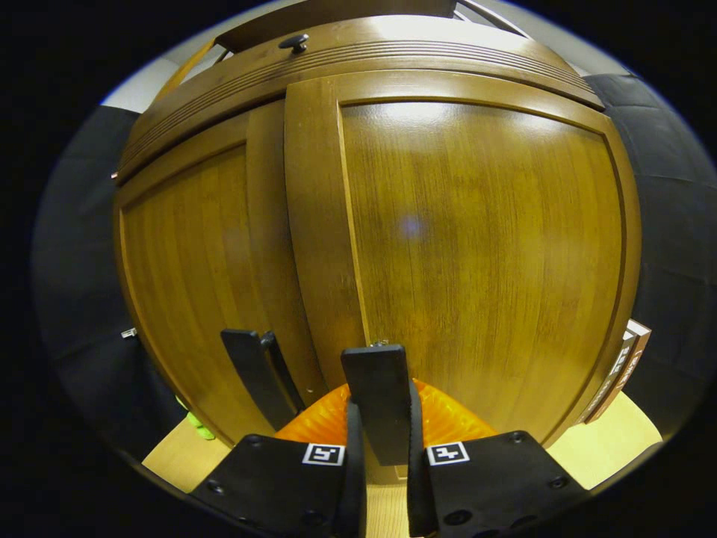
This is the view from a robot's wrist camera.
**Is the spot at pixel (x=279, y=422) nearer to the point the photo was taken from than the spot at pixel (x=338, y=111)? Yes or no?**
No.

**Please estimate how far the spot at pixel (x=423, y=170) lies from the spot at pixel (x=314, y=194).**
Close to 61mm.

**Work out whether the spot at pixel (x=305, y=374) or the spot at pixel (x=443, y=427) is the more distant one.**
The spot at pixel (x=305, y=374) is the farther one.

